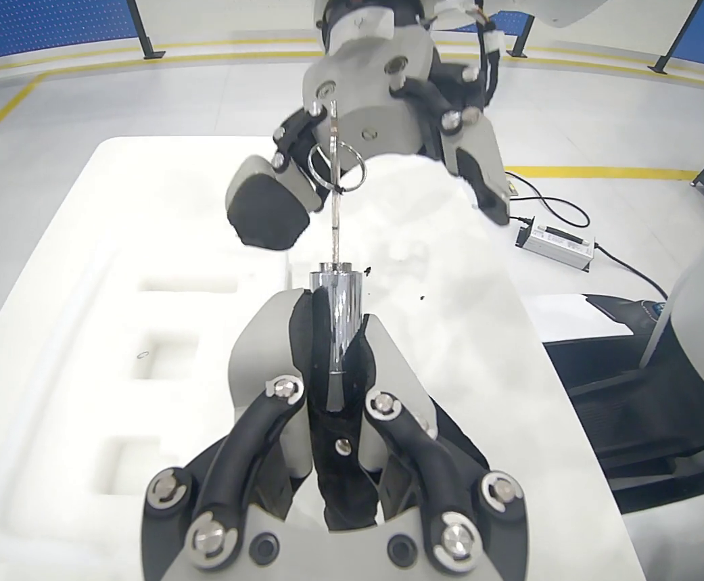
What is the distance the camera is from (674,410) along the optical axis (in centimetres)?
54.5

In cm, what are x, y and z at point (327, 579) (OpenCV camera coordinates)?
(-0.4, 5.0, 5.0)

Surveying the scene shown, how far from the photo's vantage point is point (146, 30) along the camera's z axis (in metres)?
2.450

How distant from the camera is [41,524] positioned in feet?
0.586

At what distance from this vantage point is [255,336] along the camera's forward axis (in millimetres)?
92

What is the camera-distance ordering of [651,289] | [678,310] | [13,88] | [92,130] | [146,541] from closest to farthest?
[146,541], [678,310], [651,289], [92,130], [13,88]

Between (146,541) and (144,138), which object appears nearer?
(146,541)

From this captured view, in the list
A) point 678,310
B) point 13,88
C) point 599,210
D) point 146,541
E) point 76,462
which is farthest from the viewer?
point 13,88

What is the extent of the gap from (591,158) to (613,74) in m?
1.679

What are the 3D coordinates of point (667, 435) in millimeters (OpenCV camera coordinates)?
(559, 252, 535)

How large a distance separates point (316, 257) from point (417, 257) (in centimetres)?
13.3

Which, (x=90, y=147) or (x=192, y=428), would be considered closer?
(x=192, y=428)

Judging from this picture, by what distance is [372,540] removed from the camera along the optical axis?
0.185 ft

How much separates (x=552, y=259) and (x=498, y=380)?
124.0 centimetres

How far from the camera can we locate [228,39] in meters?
2.614

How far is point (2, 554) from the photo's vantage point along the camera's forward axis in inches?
6.29

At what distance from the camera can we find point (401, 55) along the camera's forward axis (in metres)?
0.171

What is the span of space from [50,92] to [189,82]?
99.5 centimetres

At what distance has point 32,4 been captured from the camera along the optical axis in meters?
2.121

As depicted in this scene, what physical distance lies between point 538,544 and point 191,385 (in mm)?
311

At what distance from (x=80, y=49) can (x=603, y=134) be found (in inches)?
151.81

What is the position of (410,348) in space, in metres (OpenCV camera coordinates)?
(0.062, 0.062, 0.347)
